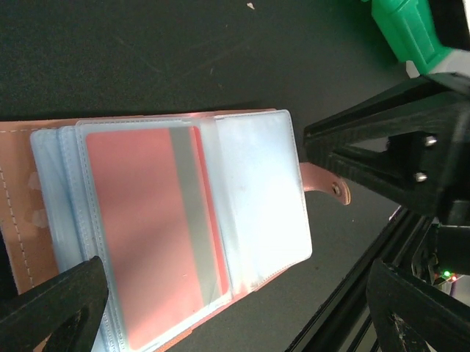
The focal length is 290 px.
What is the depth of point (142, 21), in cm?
13.7
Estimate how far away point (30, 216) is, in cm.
9.7
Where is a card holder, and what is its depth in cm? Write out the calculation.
Position in the image: (188, 205)
Edges: (158, 118), (201, 321)
Span in pixels = sqrt((201 - 158)^2 + (321 - 118)^2) = 208 px
Physical span: about 9.3 cm
Depth = focal length * physical span / span in pixels = 290 * 9.3 / 208 = 13.0 cm
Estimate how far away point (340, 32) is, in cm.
28.1
